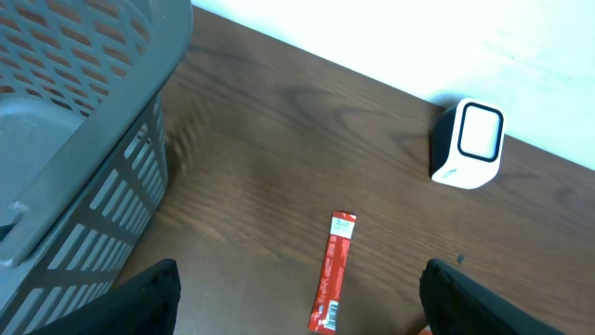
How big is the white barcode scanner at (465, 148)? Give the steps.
Real size ≈ 13.9 cm
Edges: (461, 187), (472, 99)
Size in pixels = √((472 - 461)² + (187 - 99)²) = 89 px
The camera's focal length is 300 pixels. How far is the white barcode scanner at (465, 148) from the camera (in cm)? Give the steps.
Depth = focal length · real size / size in pixels = 300 · 13.9 / 89 = 46.9 cm
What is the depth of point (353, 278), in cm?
41.0
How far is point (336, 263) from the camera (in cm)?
40.7
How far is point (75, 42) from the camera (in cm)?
24.7
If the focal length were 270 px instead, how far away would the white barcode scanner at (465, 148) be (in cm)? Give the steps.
Depth = focal length · real size / size in pixels = 270 · 13.9 / 89 = 42.2 cm
